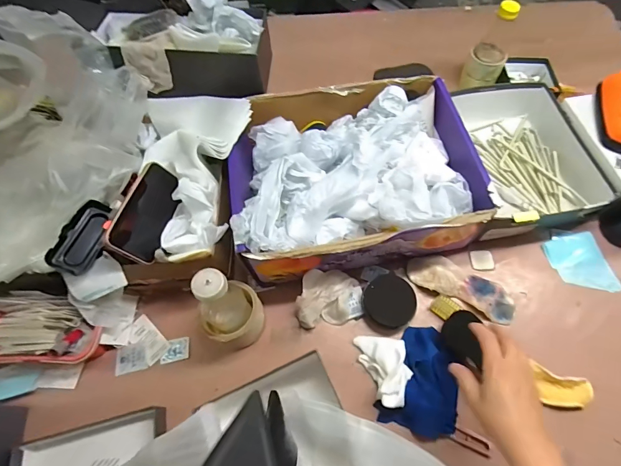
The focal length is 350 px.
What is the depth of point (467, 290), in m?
0.612
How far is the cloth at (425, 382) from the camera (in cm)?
55.3
